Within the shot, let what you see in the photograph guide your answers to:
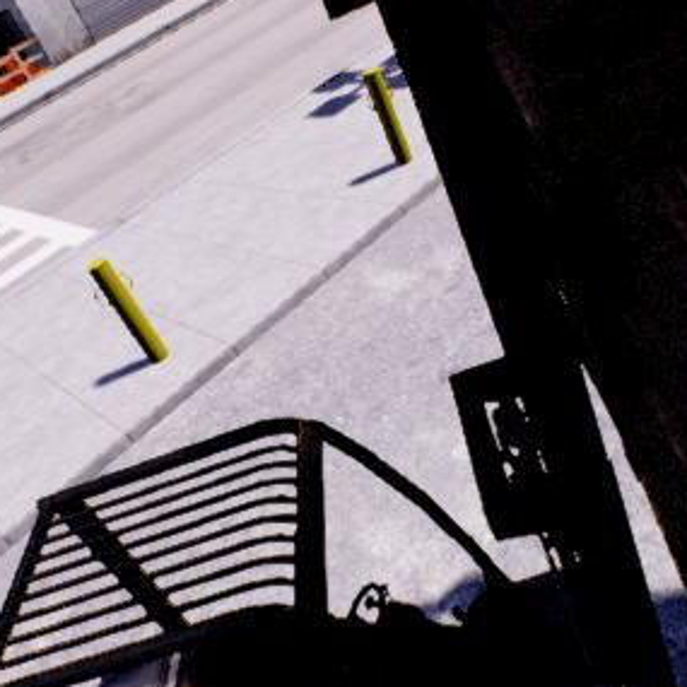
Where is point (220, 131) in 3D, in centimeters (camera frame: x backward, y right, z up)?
(-1494, -235, 410)

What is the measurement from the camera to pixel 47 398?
831cm

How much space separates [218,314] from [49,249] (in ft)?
20.6

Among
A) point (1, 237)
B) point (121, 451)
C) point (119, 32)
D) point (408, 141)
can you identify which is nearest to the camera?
point (121, 451)

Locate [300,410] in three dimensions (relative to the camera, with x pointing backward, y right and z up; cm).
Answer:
(-661, -36, -57)

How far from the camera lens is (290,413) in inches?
261

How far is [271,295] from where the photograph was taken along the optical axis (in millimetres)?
8162

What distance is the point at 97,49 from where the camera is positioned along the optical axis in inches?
1163

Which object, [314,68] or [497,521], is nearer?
[497,521]

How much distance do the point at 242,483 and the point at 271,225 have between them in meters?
4.34

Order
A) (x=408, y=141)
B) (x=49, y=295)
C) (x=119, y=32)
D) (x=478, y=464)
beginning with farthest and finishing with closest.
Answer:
(x=119, y=32) → (x=49, y=295) → (x=408, y=141) → (x=478, y=464)

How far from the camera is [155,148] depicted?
15821 millimetres

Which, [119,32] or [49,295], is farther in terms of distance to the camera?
[119,32]

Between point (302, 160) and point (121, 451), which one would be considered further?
point (302, 160)

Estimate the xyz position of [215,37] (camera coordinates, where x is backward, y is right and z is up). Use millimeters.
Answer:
(-23376, -3832, 9265)

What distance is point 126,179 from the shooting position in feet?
48.6

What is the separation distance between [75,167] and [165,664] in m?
15.5

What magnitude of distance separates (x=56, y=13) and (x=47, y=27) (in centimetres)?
78

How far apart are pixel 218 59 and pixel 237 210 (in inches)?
465

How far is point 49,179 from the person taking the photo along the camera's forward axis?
56.4 feet

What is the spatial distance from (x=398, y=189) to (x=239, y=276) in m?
2.11

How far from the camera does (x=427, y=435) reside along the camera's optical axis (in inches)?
226

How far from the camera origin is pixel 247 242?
9516 millimetres
